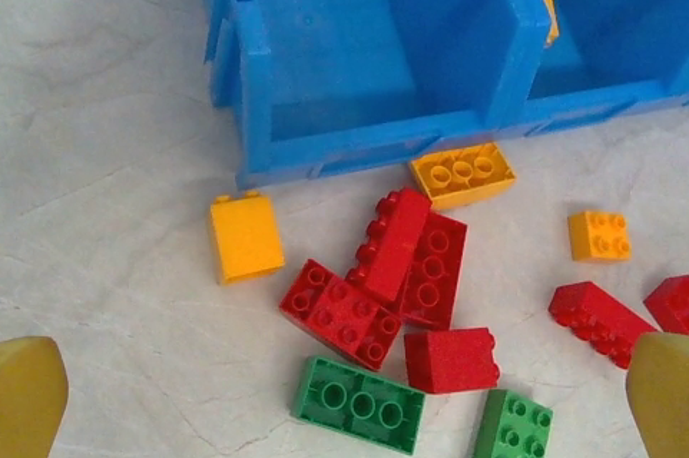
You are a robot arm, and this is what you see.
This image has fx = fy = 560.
The distance from the blue bin at [378, 30] to the yellow brick at [241, 223] is 7.0 inches.
To grasp the yellow brick at [241, 223], the gripper must open about 1.3 inches.
Out of the blue bin at [378, 30] and the yellow brick at [241, 223], the one further from the camera is the blue bin.
